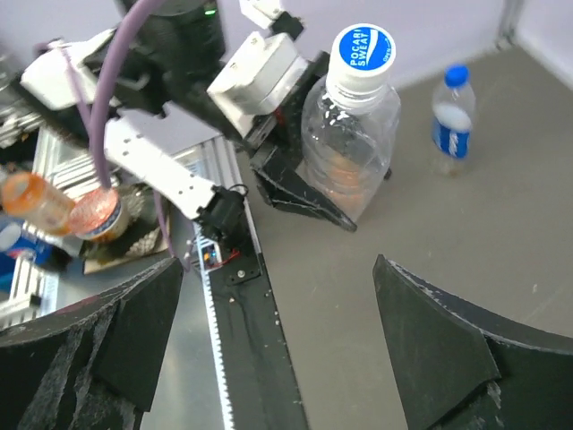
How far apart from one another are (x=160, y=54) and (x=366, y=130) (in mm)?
177

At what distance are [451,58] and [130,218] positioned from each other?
83.4 centimetres

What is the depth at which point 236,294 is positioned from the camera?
657mm

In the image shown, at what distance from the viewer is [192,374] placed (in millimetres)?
606

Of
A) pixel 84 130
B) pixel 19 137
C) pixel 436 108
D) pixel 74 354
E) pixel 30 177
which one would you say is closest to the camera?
pixel 74 354

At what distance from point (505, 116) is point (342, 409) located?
64.2cm

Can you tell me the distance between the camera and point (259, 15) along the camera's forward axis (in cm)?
19.7

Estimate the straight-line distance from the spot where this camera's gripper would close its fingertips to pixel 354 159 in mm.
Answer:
99

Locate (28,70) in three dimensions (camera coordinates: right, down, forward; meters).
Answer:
(-0.311, -0.178, 0.418)

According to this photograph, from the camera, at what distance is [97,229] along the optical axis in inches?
27.89

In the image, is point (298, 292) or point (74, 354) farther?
point (298, 292)

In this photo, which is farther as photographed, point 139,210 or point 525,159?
point 139,210

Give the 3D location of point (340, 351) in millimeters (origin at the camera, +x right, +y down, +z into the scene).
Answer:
(88, 216, 567)

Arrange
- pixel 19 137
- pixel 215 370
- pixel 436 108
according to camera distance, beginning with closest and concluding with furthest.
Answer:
pixel 436 108, pixel 215 370, pixel 19 137

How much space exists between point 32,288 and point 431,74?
1.046 metres

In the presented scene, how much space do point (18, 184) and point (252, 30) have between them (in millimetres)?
589

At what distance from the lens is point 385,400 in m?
0.516

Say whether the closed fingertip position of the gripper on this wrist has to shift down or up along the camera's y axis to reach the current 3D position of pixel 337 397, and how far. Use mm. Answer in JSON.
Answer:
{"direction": "down", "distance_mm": 255}

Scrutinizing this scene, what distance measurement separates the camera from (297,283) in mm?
644

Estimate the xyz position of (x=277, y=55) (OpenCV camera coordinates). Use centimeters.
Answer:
(-0.5, -9.0, 19.3)

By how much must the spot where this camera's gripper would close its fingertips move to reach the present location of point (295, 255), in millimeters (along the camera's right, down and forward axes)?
(22, 52, 524)

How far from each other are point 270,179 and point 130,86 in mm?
156

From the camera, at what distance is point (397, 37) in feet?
2.633

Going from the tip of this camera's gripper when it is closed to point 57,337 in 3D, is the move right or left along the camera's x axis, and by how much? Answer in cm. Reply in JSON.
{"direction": "left", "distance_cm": 4.3}

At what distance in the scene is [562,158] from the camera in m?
0.633

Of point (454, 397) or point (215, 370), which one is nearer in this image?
point (454, 397)

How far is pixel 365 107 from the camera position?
0.603 feet
